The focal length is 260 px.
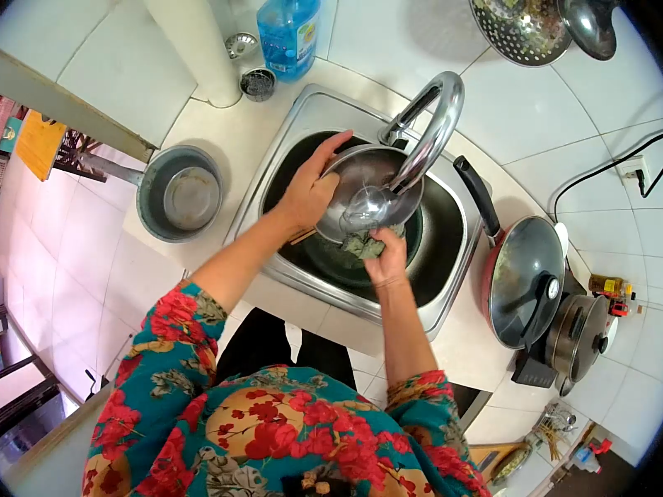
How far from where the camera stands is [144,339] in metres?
0.20

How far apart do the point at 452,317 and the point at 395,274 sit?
9.66 inches

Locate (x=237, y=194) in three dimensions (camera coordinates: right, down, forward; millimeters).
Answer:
(-176, -103, 451)

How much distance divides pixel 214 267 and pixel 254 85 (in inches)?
14.05

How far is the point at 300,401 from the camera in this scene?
0.23 meters

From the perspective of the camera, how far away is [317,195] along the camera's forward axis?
0.28 metres

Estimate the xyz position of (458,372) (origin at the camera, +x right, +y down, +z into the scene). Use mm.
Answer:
(329, 313, 534)

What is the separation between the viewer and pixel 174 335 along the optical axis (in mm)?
223

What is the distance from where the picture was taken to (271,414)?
0.20 meters

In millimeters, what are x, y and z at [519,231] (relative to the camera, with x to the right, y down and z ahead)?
(464, -42, 500)

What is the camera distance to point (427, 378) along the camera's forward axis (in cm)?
30.9

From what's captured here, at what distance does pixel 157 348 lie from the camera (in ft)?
0.64

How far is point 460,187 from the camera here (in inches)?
20.15

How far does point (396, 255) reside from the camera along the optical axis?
1.242ft
